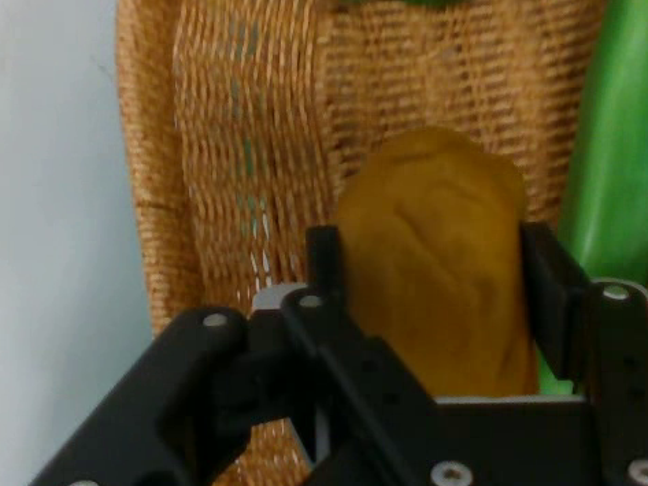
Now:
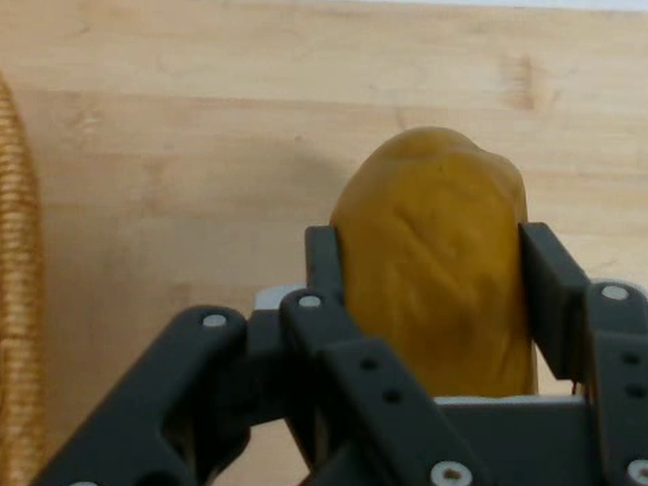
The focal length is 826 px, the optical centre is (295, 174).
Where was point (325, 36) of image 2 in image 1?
out of view
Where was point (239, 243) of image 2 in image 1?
out of view
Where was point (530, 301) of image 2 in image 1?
moved
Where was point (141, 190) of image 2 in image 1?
out of view
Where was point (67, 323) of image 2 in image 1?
out of view
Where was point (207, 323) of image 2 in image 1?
on the gripper
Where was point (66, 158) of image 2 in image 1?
out of view
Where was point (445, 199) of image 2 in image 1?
moved
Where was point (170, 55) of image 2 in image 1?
out of view
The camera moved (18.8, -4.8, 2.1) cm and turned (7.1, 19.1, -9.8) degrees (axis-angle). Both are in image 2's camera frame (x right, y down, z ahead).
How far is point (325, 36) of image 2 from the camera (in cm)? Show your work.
In image 1: out of view, so can't triangulate
Estimated depth ≈ 31.9 cm
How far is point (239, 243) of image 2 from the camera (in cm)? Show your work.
In image 1: out of view, so can't triangulate
Estimated depth ≈ 29.3 cm
